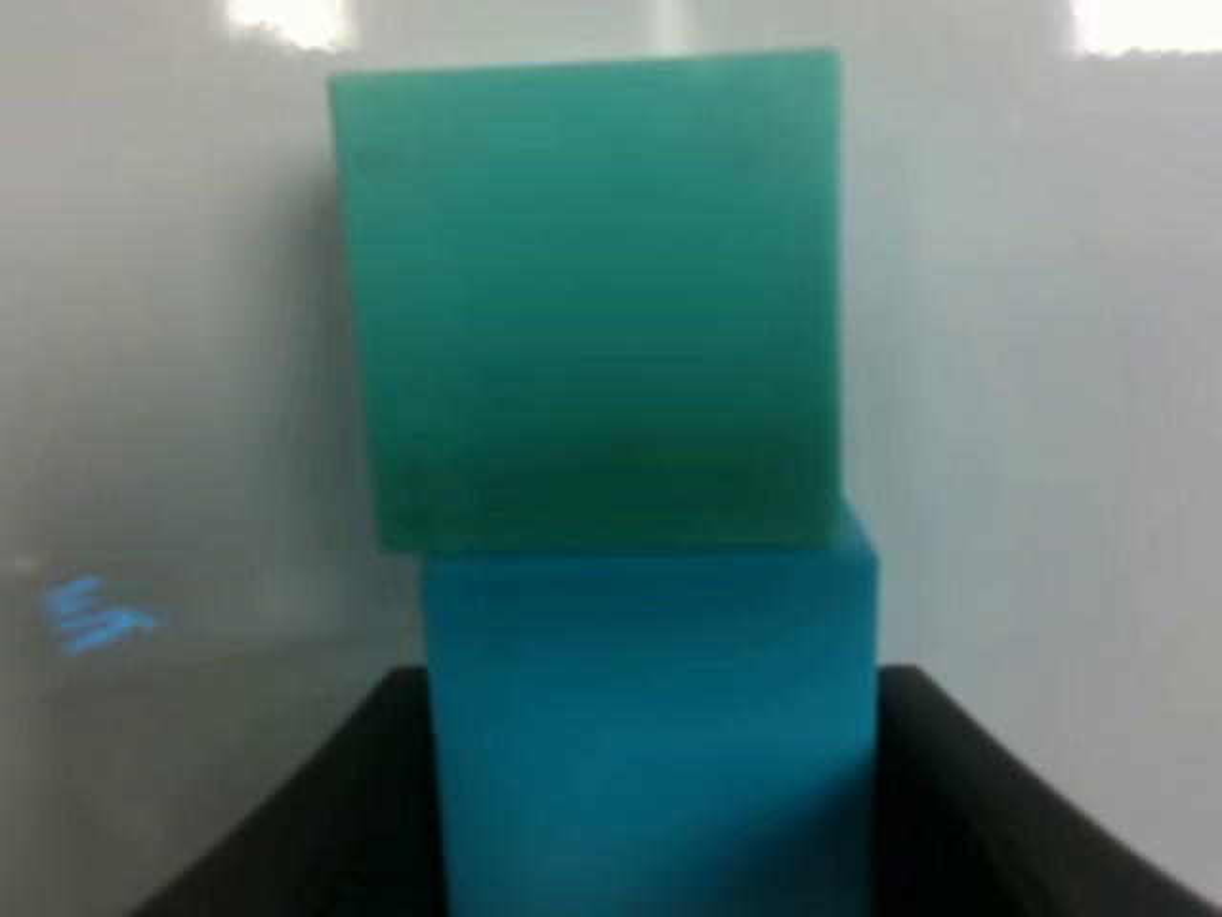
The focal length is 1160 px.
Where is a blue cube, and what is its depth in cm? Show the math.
Pixel: (650, 726)
Edge pixels: (434, 726), (875, 726)
Apparent size = 875 - 434 = 441 px
Actual size ~ 4.0 cm
Depth = focal length * actual size / apparent size = 1160 * 4.0 / 441 = 10.5 cm
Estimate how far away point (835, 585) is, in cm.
10.3
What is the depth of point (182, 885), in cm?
8.0
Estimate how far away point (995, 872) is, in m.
0.084
